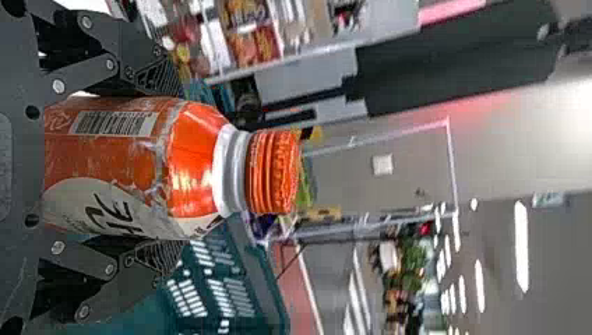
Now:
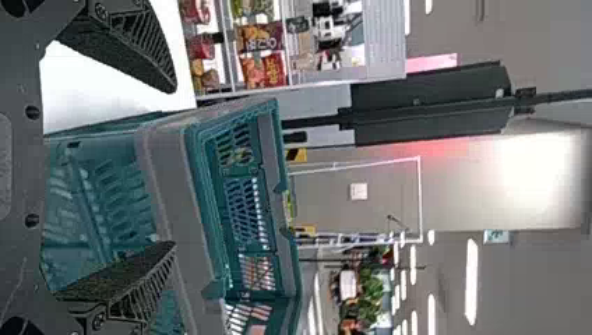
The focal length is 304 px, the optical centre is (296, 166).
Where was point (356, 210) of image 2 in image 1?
[383, 185]
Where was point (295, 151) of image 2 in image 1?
[309, 130]
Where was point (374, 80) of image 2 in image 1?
[382, 39]
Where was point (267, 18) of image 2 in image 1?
out of view
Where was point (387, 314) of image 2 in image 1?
[433, 281]
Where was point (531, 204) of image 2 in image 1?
[591, 160]
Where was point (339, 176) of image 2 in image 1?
[360, 151]
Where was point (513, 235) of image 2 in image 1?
[568, 196]
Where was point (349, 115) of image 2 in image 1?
[356, 83]
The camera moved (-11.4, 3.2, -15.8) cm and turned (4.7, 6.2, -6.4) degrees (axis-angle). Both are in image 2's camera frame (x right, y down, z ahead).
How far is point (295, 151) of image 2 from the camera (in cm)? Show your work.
Match in image 1: (309, 130)
Lens distortion: small
Corrected for the turn = (309, 130) rotated by (-4.7, -6.2, 6.4) degrees = (279, 155)
Parallax in x = 279 - 295 = -16 px
Pixels from centre = 279 - 296 = -17 px
Depth = (focal length × move right - pixels from centre × move ahead) / parallax = (304 × (-11.4) - (-17) × (-15.8)) / (-16) = (-3465.6 - 268.6) / (-16) = -3734.2 / (-16) = 233.4 cm
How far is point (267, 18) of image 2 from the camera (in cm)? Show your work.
Match in image 1: out of view, so can't triangulate
Depth ≈ 155.7 cm
